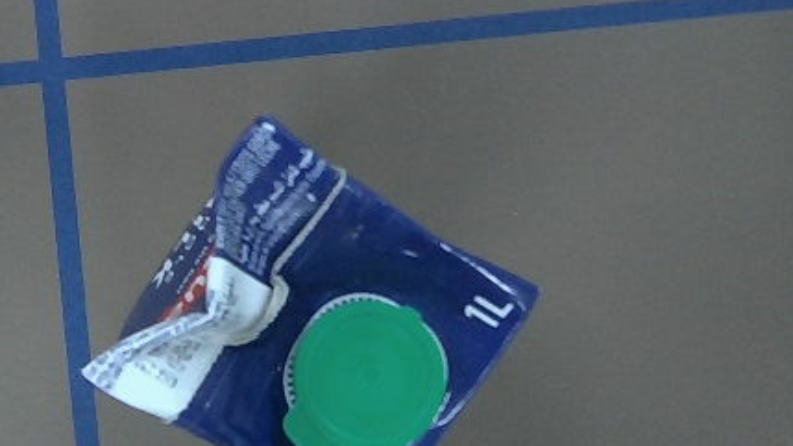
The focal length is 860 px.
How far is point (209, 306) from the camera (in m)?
0.163
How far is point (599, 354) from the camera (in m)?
0.372
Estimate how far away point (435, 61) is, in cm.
37.4
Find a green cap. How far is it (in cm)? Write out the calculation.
Pixel: (365, 382)
Edge pixels: (305, 327), (416, 439)
Apparent size = sqrt((416 - 305)**2 + (439 - 327)**2) = 158 px
Physical size ~ 3.1 cm
Depth = focal length * physical size / apparent size = 860 * 3.1 / 158 = 16.9 cm
